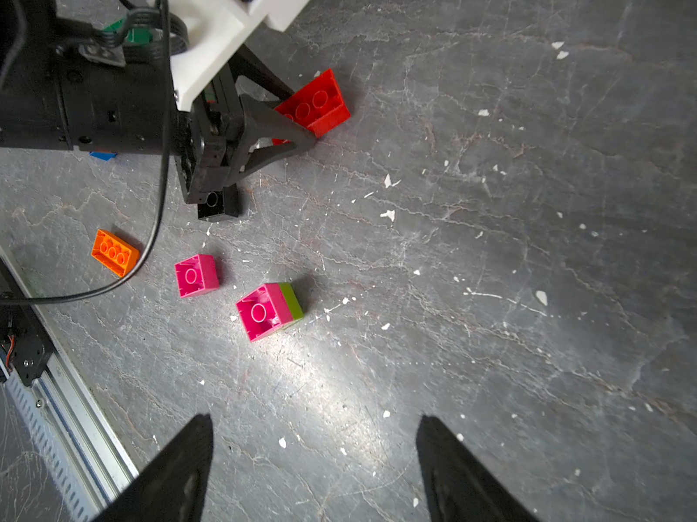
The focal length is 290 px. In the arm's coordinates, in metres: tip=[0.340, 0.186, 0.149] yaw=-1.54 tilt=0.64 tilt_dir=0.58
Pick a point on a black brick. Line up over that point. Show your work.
Black brick: pixel (218, 208)
Spot straight below the gripper: (388, 346)
Error right in the picture ~ -0.149 m
Error up in the picture ~ 0.108 m
Picture right, in the arm's axes = (cos(yaw), sin(yaw)) = (cos(-1.54), sin(-1.54)) = (0.031, -1.000)
Picture up, in the arm's axes = (-sin(yaw), cos(yaw)) = (1.000, 0.031)
Move = error right * picture right + error up * picture up = -0.149 * (0.031, -1.000) + 0.108 * (1.000, 0.031) = (0.103, 0.152) m
New position = tip + move = (0.340, 0.186) + (0.103, 0.152) = (0.443, 0.338) m
Length of the move = sqrt(0.103**2 + 0.152**2) = 0.184 m
Lined up before the move (within 0.02 m)? 0.184 >= 0.02, so no
